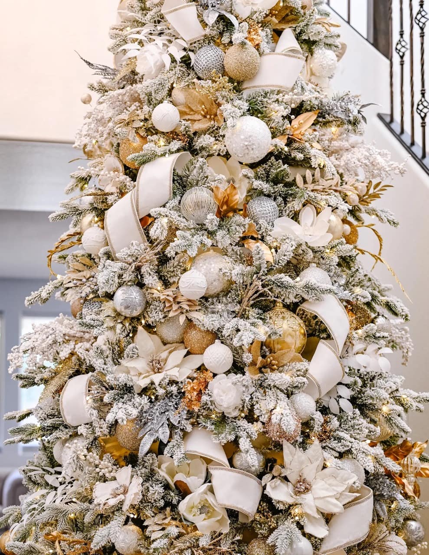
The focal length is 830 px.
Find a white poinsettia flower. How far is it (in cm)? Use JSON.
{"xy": [312, 487], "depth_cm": 186.3}
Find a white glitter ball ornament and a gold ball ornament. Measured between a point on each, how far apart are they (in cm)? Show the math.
White glitter ball ornament: pixel (248, 139), depth ~ 194.8 cm
Gold ball ornament: pixel (286, 330), depth ~ 191.8 cm
Gap across the image ~ 45.6 cm
Depth gap = 194.8 - 191.8 = 3.0 cm
Straight-line distance = sqrt(gap across the image**2 + depth gap**2) = sqrt(45.6**2 + 3.0**2) = 45.7 cm
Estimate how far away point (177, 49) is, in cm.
204.0
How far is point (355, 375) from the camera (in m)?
2.022
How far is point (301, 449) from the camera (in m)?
1.896
